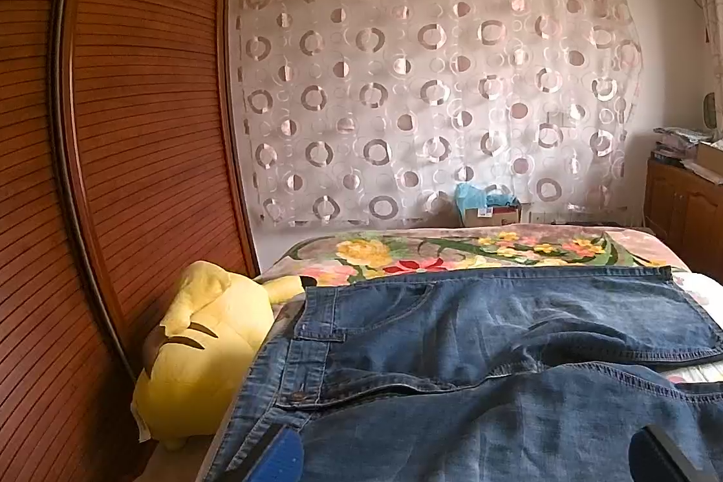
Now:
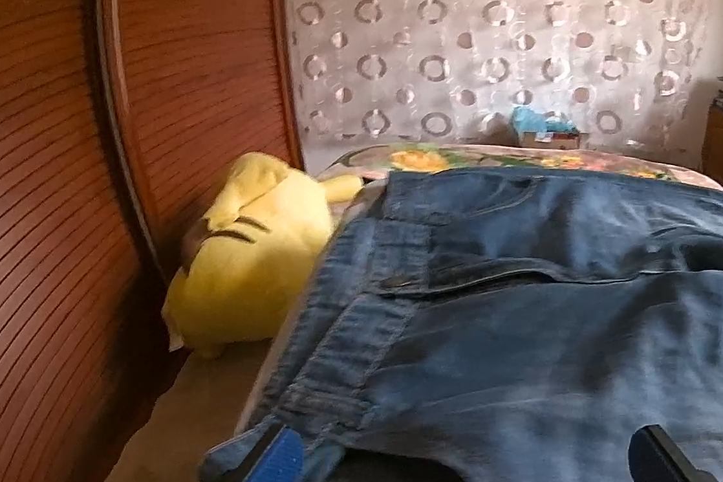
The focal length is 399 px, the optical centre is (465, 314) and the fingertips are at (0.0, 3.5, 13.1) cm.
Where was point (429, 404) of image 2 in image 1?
out of view
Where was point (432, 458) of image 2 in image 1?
out of view
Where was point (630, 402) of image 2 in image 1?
out of view
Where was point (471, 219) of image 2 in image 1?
[367, 333]
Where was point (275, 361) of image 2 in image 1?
[210, 460]
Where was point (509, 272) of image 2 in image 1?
[380, 386]
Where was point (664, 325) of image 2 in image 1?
[496, 425]
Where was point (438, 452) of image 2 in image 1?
out of view
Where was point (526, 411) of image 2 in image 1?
out of view
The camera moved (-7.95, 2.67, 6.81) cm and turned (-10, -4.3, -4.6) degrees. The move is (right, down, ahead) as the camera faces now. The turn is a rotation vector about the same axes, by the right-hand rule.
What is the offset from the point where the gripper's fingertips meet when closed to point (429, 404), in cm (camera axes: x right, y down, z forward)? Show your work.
Match in image 1: out of view, so can't triangulate
Estimated depth ~ 19.2 cm
Right of the camera = (x - centre x) * depth / focal length = (429 - 465) * 19.2 / 399 = -1.7 cm
Down from the camera = (y - centre y) * depth / focal length = (404 - 314) * 19.2 / 399 = 4.3 cm
Offset = (right, down, depth) - fingertips = (-1.7, 4.3, 19.2) - (0.0, 3.5, 13.1) = (-1.7, 0.8, 6.1) cm
Would closing now pinch that exact spot? no
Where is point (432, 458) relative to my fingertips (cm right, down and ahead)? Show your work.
Match in image 1: out of view, so can't triangulate
Estimated depth ~ 15.0 cm
Right of the camera ~ -1.3 cm
Down from the camera ~ 5.7 cm
Offset = (right, down, depth) - fingertips = (-1.3, 5.7, 15.0) - (0.0, 3.5, 13.1) = (-1.3, 2.2, 1.9) cm
Would closing now pinch that exact spot? no
